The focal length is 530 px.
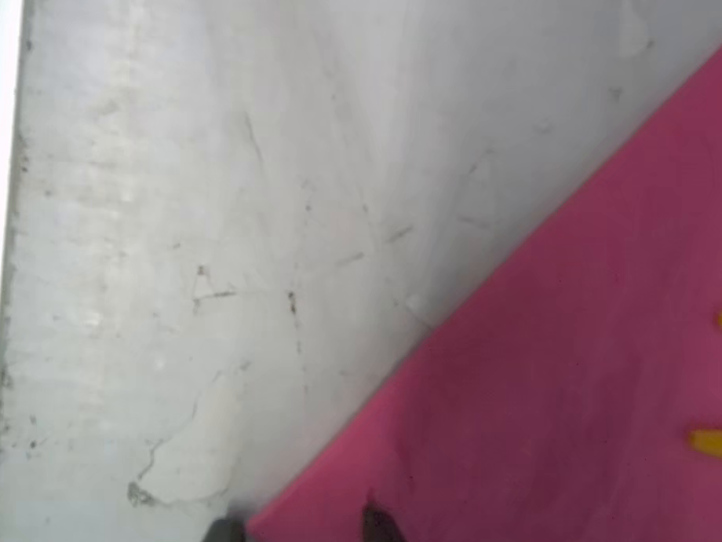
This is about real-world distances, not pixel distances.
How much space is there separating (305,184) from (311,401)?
3.6cm

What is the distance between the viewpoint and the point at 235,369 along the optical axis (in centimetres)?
9.3

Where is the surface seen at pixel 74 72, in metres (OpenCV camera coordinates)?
(-0.048, -0.031, 0.082)

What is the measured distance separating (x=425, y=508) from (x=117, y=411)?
58 millimetres

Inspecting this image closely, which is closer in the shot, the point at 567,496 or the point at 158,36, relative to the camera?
the point at 158,36

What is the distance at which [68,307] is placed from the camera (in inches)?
3.46

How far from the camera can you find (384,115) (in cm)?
9.0

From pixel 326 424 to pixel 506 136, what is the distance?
0.187 feet

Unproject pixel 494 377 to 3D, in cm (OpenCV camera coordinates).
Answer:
(2.3, 1.7, 9.9)

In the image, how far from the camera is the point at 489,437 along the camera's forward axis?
0.10 meters

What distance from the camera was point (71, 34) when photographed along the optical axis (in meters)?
0.08

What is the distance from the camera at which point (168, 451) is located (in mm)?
94

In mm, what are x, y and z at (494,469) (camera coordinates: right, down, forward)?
(23, 33, 102)

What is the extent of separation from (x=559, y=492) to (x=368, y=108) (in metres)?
0.07

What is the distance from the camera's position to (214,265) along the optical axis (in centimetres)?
9.0

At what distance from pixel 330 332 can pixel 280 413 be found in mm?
17

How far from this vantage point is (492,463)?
10.1cm

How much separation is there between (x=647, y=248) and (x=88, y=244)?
0.10m

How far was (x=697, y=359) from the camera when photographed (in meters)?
0.10
